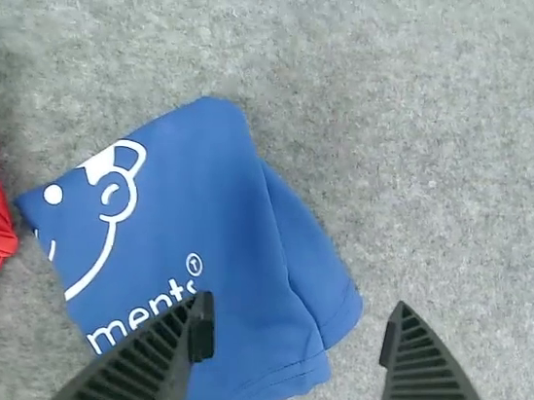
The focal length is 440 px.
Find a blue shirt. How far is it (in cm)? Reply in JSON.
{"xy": [175, 213], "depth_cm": 23.3}
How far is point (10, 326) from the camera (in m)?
0.236
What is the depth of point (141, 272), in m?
0.234
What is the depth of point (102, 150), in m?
0.256
